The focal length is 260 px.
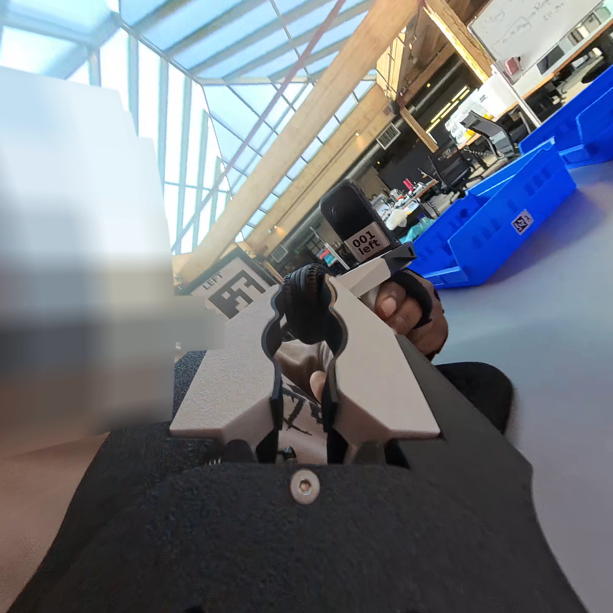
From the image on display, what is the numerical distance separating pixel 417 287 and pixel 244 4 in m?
6.399

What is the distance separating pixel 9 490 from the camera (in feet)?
0.587

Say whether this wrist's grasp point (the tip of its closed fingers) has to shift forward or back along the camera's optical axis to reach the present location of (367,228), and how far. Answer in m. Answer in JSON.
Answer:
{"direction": "forward", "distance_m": 0.112}

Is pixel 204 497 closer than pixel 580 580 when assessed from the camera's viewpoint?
Yes

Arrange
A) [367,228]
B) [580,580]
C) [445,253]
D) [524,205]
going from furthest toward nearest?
[445,253]
[524,205]
[367,228]
[580,580]

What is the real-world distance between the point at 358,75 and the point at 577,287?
581.2cm

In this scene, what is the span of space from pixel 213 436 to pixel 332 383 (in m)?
0.034

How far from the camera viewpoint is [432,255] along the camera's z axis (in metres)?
0.643

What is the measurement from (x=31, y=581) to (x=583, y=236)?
1.805 feet

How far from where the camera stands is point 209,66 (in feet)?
16.157

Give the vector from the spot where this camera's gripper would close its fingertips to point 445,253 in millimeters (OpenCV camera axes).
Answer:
(349, -117, 493)

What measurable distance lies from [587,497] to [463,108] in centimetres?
562.0

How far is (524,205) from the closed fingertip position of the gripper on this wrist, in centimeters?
51.4

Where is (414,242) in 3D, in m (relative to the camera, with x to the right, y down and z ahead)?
(0.269, -0.160, 0.639)

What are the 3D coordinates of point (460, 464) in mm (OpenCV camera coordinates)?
(34, 35, 57)

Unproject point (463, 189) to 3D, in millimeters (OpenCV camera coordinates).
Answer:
(2592, -1937, 4256)

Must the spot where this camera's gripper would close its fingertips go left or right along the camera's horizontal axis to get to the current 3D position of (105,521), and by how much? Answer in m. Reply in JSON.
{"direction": "left", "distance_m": 0.038}

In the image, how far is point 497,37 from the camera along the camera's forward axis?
2077 millimetres

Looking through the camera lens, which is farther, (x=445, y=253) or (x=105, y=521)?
(x=445, y=253)

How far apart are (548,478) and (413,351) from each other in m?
0.193

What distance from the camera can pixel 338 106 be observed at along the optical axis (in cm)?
461.6

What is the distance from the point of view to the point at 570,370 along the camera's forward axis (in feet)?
0.742

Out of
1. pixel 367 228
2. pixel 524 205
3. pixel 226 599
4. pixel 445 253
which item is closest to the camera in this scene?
pixel 226 599

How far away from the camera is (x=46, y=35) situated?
126.23 inches

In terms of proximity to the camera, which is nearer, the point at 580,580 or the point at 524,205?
the point at 580,580

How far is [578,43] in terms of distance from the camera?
2.343 meters

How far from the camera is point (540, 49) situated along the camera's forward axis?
2.019m
